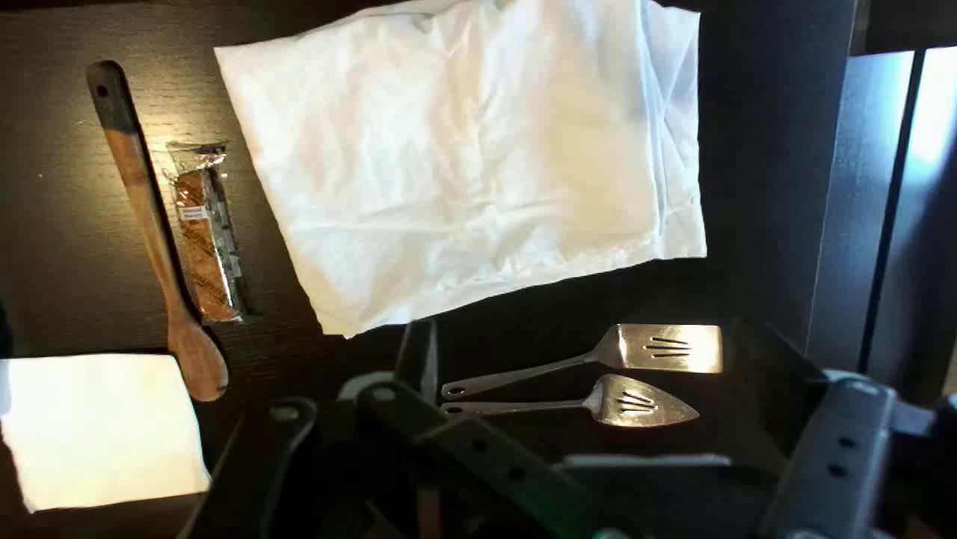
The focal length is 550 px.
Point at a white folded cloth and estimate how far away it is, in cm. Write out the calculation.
Position in the image: (479, 158)
Opposite edges: (265, 194), (697, 95)
Apparent span = sqrt((697 - 265)**2 + (194 - 95)**2) = 443 px
True span ~ 38.0 cm
Depth = focal length * true span / apparent span = 550 * 38.0 / 443 = 47.2 cm
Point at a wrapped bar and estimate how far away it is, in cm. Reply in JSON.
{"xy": [203, 239], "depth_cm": 45.9}
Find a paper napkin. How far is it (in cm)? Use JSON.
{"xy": [98, 430], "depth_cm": 52.1}
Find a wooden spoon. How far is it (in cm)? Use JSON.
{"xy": [152, 218], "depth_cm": 45.9}
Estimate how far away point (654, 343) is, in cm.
57.0
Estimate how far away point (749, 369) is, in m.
0.149
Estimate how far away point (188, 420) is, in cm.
53.2
